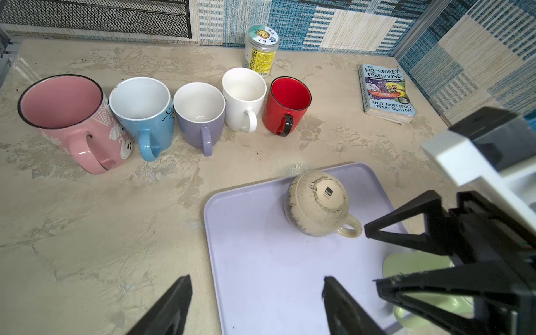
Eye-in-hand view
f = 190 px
how far is the white mug @ x=244, y=84 away from the gripper tips
(A) 0.760 metres (B) 0.349 metres (C) 1.656 metres (D) 0.160 metres
B
Should the hand be moved left or right to match up with the red mug @ x=289, y=97?
(A) right (B) left
A
Could you tell me how far to the left or right the cream mug @ x=317, y=204 is from the fingers?
(A) right 0.091 metres (B) left 0.091 metres
A
From fingertips to the lilac tray @ x=272, y=264, what's the distance?
(A) 0.111 metres (B) 0.519 metres (C) 0.240 metres (D) 0.051 metres
C
Tell me how much farther the gripper must advance to line up with the red mug @ x=289, y=97.
(A) 0.390 metres (B) 0.698 metres
A
After going 0.08 metres forward, am I still short of the cream mug @ x=317, y=204?
(A) No (B) Yes
B
How far do you have to raise or lower the gripper, in its own frame, to point straight at the red mug @ x=289, y=97?
Up 0.019 metres
